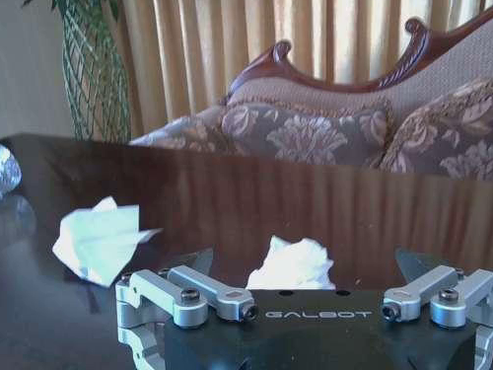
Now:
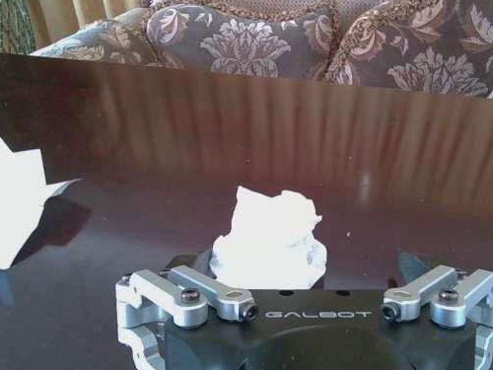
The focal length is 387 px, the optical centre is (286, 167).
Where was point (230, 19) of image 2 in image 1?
[293, 115]
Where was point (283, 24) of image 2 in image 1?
[341, 119]
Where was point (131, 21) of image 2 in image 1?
[210, 117]
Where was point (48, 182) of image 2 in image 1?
[139, 232]
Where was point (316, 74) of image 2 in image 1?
[372, 164]
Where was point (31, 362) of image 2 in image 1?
[119, 344]
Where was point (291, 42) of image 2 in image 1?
[348, 136]
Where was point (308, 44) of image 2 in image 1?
[363, 137]
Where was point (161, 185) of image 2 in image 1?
[219, 238]
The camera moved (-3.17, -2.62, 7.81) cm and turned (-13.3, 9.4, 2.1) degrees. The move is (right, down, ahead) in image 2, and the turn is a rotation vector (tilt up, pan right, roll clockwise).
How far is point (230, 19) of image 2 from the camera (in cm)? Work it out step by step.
Same point in image 1: (293, 115)
Lens distortion: small
Without the rotation = (293, 115) rotated by (13.3, -9.4, -2.1) degrees = (223, 18)
Disparity in x = 223 - 230 = -7 px, too small to triangulate
Depth by eye ≈ 136.0 cm
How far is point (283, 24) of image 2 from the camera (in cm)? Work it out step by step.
Same point in image 1: (341, 119)
Lens distortion: small
Without the rotation = (341, 119) rotated by (13.3, -9.4, -2.1) degrees = (275, 23)
Disparity in x = 275 - 283 = -8 px, too small to triangulate
Depth by eye ≈ 134.2 cm
